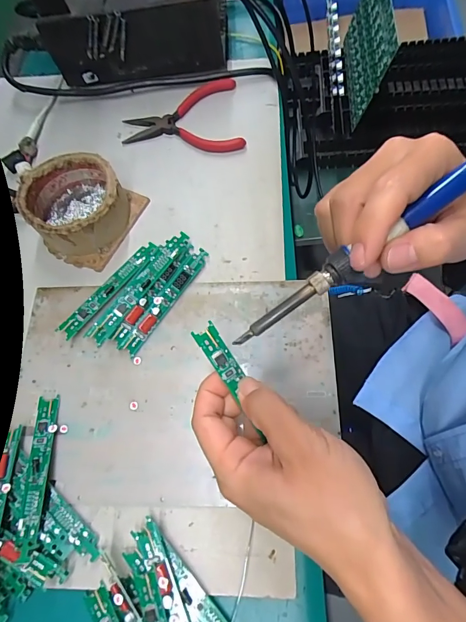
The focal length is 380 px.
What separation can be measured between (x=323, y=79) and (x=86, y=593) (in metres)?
0.798

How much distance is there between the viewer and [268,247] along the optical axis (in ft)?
1.097

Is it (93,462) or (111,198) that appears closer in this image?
(93,462)

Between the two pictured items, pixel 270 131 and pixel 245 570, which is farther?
pixel 270 131

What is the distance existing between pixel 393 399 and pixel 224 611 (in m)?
0.288

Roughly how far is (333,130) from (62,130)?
458 millimetres

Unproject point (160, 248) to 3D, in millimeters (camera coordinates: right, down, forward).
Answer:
(-64, -55, 334)

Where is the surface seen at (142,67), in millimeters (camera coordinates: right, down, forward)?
(-96, -257, 401)

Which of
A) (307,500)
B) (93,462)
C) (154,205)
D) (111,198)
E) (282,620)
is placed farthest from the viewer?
(154,205)

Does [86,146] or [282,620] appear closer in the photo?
[282,620]

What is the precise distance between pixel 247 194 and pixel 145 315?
0.487 ft

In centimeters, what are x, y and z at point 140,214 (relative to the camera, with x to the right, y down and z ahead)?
(-8.8, -9.1, 35.8)

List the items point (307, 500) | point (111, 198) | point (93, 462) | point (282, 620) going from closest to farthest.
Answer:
point (307, 500) < point (282, 620) < point (93, 462) < point (111, 198)

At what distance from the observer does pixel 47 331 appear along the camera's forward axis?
12.74 inches

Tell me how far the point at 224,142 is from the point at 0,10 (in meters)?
0.320

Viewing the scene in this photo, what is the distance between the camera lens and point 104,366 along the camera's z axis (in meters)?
0.307

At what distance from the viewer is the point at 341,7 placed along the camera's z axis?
3.422 feet

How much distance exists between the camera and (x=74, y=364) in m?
0.310

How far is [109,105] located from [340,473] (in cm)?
41.9

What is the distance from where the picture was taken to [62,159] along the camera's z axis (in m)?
0.339

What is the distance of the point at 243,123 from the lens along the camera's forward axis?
38.6cm

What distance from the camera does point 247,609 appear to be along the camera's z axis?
0.242 m

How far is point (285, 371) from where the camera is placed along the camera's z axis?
29.5cm
